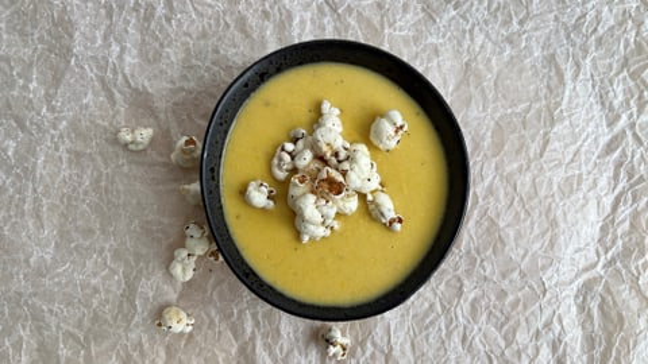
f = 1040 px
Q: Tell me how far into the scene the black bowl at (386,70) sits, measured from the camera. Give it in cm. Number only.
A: 60.3
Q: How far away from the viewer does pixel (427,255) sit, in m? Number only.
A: 0.595
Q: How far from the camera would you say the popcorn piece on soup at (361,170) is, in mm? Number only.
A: 578
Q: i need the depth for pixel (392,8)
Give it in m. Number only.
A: 0.659
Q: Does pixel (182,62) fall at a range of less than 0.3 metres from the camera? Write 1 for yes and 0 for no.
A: 0
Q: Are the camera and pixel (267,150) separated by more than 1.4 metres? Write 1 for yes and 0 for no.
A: 0
